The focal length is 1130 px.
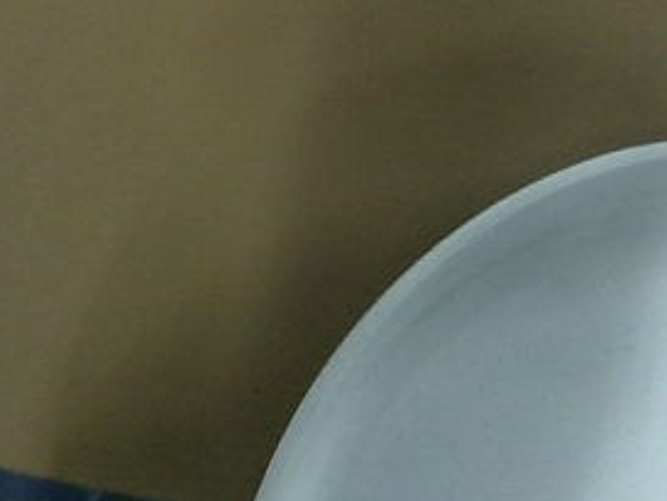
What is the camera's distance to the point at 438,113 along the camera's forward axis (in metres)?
0.237

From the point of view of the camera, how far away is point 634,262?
25.2 centimetres

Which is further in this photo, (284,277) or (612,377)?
(612,377)

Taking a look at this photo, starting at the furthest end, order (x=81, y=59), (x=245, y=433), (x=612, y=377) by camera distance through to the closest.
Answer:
(x=612, y=377)
(x=245, y=433)
(x=81, y=59)

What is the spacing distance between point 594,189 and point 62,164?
10.3cm

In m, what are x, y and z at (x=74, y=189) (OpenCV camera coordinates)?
(-0.049, -0.012, 0.216)

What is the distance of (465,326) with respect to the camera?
23.9cm

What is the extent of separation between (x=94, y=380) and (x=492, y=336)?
84 millimetres

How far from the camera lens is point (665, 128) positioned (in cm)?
25.5

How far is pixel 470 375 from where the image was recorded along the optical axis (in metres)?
0.245

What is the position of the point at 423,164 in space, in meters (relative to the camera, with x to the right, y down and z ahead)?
(0.019, -0.018, 0.238)

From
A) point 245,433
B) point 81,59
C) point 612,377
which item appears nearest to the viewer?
point 81,59

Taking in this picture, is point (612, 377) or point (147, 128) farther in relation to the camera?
point (612, 377)

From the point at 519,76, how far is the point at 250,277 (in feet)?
0.236

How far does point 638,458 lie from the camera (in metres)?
0.263

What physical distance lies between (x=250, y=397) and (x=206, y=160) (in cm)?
5.0

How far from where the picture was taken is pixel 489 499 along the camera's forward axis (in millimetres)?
251

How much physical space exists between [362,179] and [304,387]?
0.045 meters

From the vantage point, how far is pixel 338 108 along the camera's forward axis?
0.756ft

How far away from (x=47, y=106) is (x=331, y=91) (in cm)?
5.6

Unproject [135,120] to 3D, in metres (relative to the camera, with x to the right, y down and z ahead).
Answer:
(-0.038, -0.025, 0.218)

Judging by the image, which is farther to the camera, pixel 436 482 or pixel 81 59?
pixel 436 482

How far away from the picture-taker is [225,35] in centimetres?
22.1
